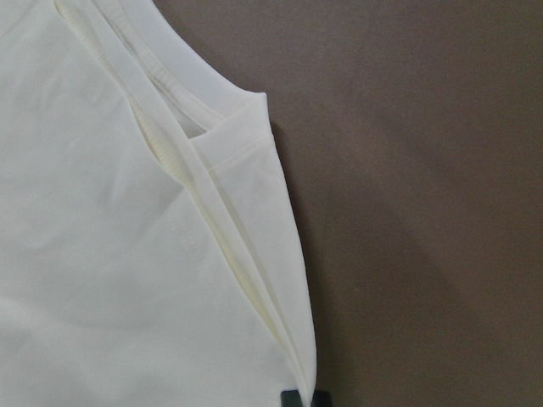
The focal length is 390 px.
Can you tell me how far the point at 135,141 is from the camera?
223mm

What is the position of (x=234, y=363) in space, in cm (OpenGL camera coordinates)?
(-1.9, -8.0, -19.4)

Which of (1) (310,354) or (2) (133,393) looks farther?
(2) (133,393)

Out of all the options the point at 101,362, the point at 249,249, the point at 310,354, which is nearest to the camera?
the point at 310,354

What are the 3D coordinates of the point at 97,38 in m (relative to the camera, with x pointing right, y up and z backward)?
(-0.103, 0.097, -0.231)

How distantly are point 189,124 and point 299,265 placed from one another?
0.098 m

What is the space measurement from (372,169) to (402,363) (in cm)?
9.4

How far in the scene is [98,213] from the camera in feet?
0.739

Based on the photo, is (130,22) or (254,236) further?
(130,22)

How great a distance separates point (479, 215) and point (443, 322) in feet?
0.172

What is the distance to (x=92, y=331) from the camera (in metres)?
0.222

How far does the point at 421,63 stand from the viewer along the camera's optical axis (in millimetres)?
192

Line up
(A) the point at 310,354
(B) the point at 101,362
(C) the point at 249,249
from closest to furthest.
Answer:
(A) the point at 310,354 < (C) the point at 249,249 < (B) the point at 101,362

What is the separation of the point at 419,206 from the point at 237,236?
9.0 centimetres

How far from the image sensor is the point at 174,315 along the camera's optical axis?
21.1cm

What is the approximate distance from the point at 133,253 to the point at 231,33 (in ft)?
0.436

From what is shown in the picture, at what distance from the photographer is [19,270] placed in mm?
235

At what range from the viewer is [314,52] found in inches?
8.05

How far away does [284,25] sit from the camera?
209 mm

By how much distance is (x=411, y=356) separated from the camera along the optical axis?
0.185 meters

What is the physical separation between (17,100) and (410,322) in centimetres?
26.0

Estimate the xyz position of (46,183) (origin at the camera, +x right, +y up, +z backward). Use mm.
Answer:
(-135, 11, -234)

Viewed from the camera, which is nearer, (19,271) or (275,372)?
(275,372)
